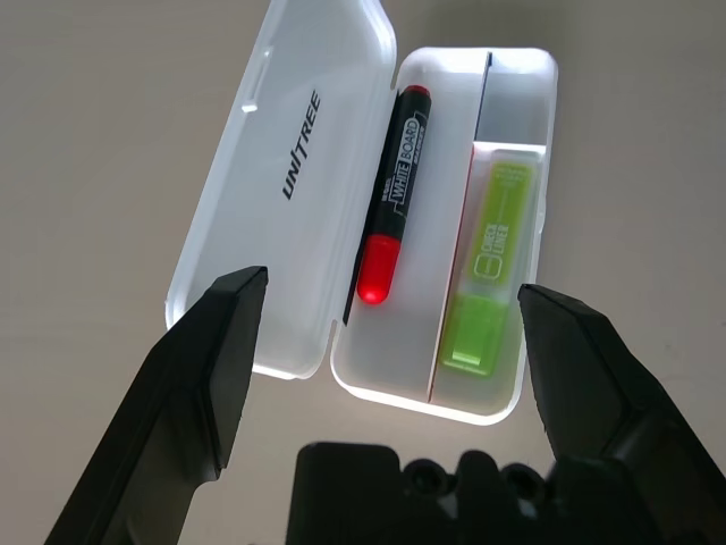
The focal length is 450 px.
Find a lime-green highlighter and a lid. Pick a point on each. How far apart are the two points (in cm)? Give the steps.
Lime-green highlighter: at (474, 320), depth: about 20.5 cm
Lid: at (286, 195), depth: about 19.7 cm
Offset across the image: about 10.1 cm
Depth offset = 20.5 - 19.7 = 0.8 cm
Total distance = sqrt(offset across the image^2 + depth offset^2) = sqrt(10.1^2 + 0.8^2) = 10.1 cm
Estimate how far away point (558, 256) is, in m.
0.222
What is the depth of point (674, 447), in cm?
7.1
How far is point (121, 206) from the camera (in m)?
0.298
